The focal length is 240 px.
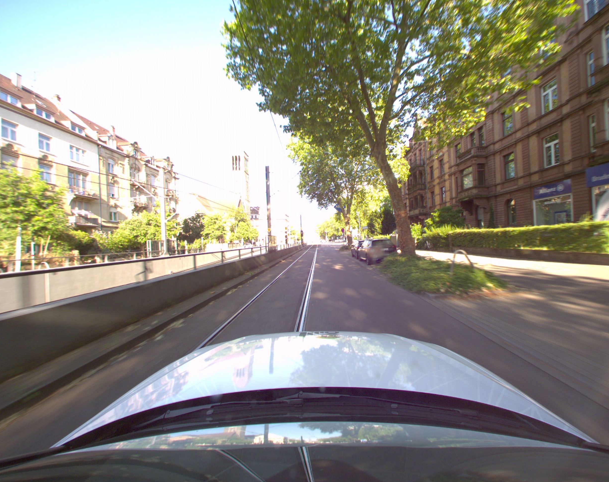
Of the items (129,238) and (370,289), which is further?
(129,238)

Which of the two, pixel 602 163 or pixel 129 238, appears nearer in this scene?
pixel 602 163

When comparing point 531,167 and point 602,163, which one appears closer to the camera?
point 602,163

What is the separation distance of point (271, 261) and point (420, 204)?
89.6 feet

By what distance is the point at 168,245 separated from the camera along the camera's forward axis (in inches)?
749

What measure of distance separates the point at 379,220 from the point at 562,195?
1066 inches

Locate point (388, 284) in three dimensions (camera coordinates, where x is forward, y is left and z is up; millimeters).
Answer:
(7602, -2678, -1374)

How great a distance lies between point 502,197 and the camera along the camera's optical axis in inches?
803

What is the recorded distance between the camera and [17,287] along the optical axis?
964cm

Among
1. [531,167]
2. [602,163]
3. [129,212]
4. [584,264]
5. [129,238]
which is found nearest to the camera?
[584,264]

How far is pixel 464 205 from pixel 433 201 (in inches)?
386

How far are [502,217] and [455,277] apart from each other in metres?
19.8

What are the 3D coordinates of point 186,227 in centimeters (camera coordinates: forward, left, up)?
(6954, 3270, 379)

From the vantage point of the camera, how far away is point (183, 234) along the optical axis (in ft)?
256

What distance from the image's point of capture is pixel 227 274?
910cm

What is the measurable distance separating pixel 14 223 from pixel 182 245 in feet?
95.0

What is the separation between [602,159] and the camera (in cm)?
1157

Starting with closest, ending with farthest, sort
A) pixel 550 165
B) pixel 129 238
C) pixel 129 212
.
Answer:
pixel 550 165
pixel 129 238
pixel 129 212

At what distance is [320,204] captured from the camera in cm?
3510

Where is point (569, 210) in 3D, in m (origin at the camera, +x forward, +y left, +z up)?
(15.46, -17.80, 1.99)

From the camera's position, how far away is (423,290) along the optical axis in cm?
629

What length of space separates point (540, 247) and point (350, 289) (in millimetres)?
10632

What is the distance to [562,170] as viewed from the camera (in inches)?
594
